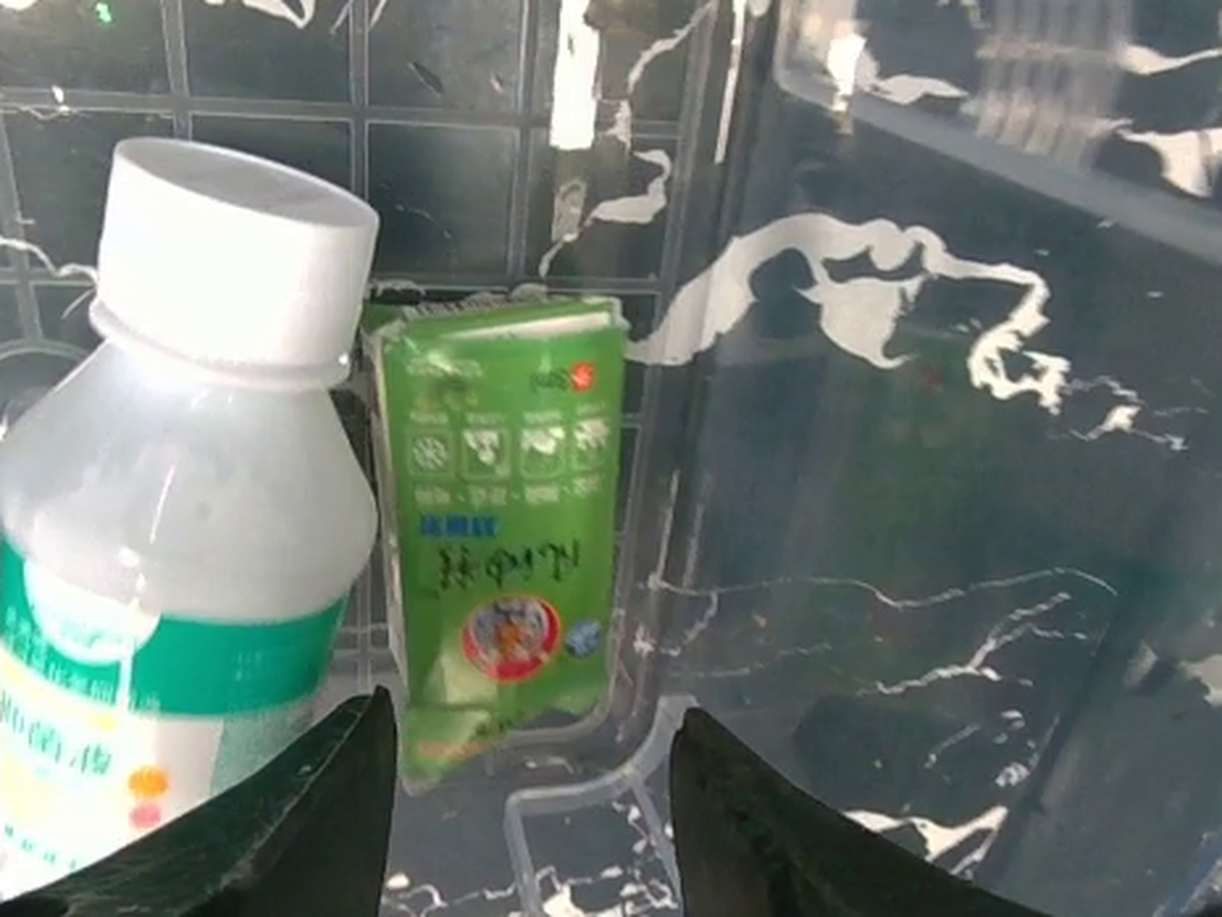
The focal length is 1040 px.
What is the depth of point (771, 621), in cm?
19.7
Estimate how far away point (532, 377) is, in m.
0.136
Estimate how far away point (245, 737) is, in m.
0.128
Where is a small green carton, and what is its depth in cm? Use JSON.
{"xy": [497, 395], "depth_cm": 13.6}
